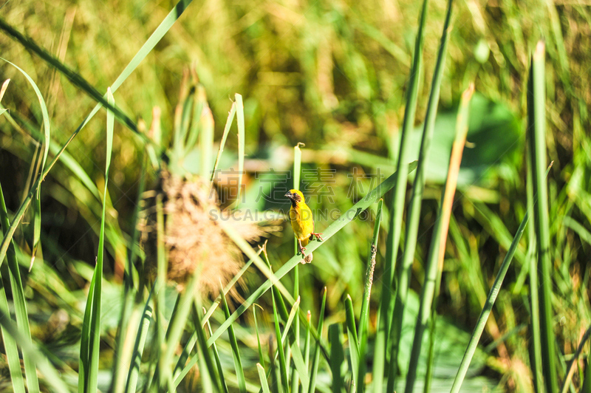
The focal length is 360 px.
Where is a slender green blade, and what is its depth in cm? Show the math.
Location: (369, 273)
Endpoints: (360, 338), (381, 199)
Size in pixels = √((381 - 360)² + (338 - 199)²) = 141 px
Physical size ≈ 23.7 cm
Distance = focal length × physical size / size in pixels = 360 × 23.7 / 141 = 60.5 cm
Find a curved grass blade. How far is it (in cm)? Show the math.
Location: (309, 247)
Endpoints: (207, 340), (414, 162)
Size in pixels = √((414 - 207)² + (340 - 162)²) = 273 px
Physical size ≈ 46.6 cm
Distance = focal length × physical size / size in pixels = 360 × 46.6 / 273 = 61.5 cm
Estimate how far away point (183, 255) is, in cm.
54.9
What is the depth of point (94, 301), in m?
0.632
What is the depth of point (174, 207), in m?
0.562
